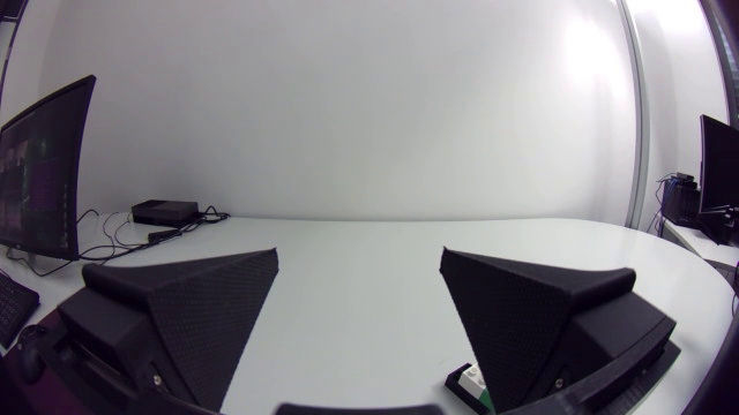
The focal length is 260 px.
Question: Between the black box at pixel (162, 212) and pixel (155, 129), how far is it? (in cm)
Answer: 33.6 cm

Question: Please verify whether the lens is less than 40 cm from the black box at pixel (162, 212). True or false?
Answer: False

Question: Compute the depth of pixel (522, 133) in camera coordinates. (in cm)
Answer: 75.6 cm

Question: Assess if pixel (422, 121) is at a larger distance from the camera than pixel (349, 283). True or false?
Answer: True

